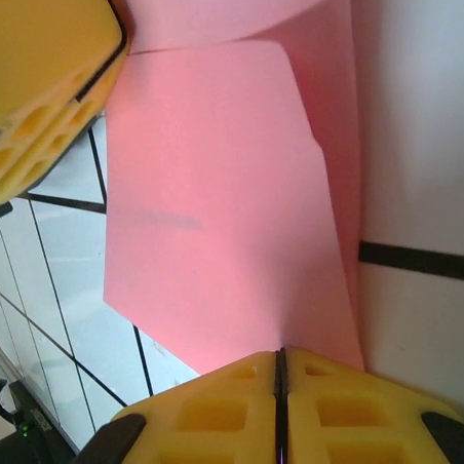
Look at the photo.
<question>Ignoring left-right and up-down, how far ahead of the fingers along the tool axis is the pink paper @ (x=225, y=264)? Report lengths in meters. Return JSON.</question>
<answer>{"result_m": 0.017}</answer>
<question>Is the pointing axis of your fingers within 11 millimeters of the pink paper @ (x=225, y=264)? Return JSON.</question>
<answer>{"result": false}</answer>
